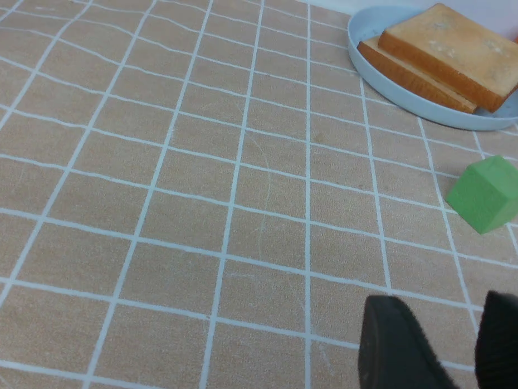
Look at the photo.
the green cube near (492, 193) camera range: 32.2 centimeters
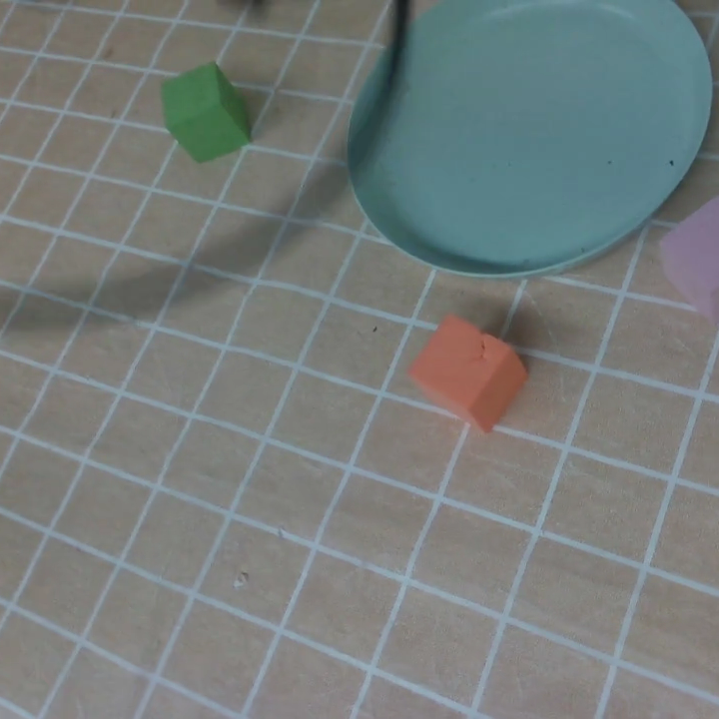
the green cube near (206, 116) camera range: 50.3 centimeters
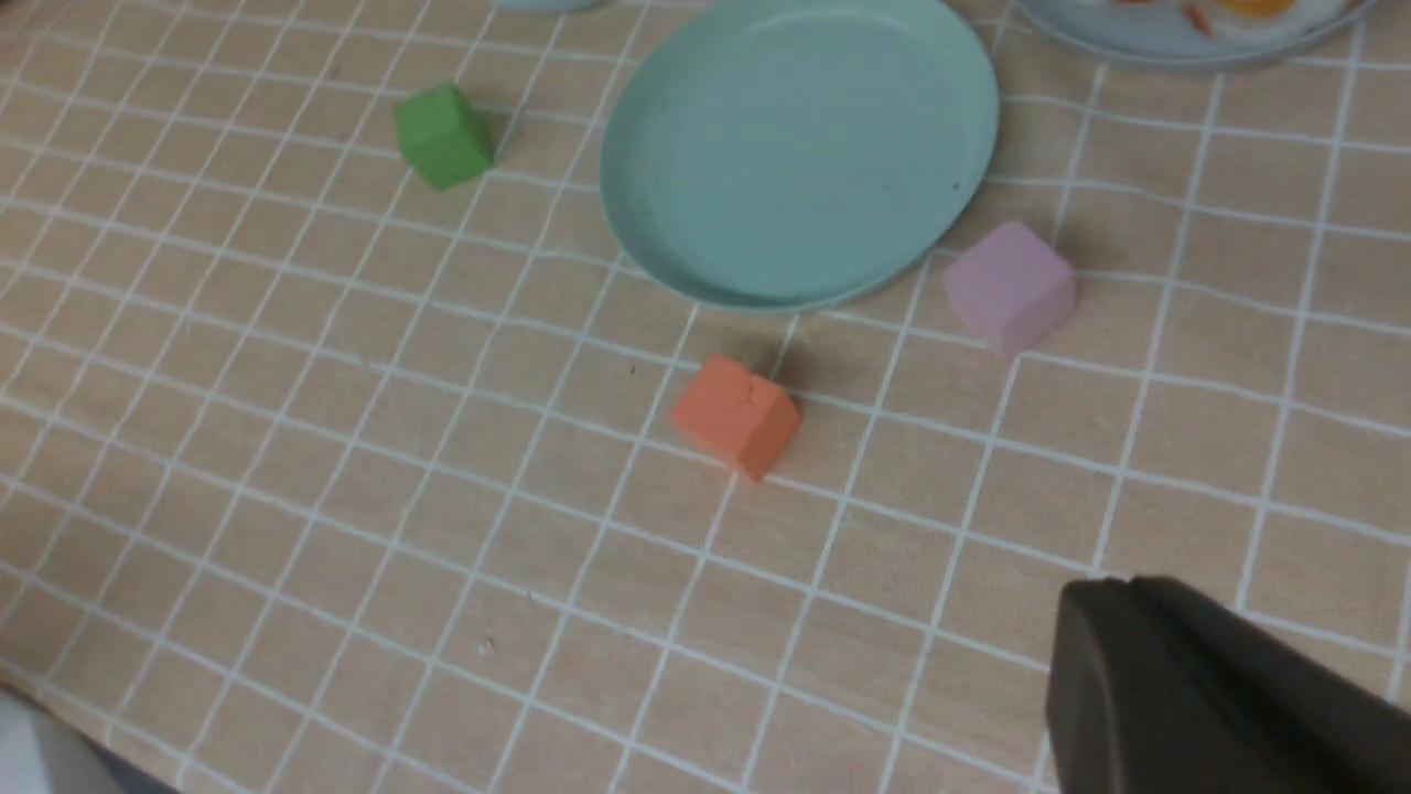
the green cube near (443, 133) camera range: 50.2 centimeters
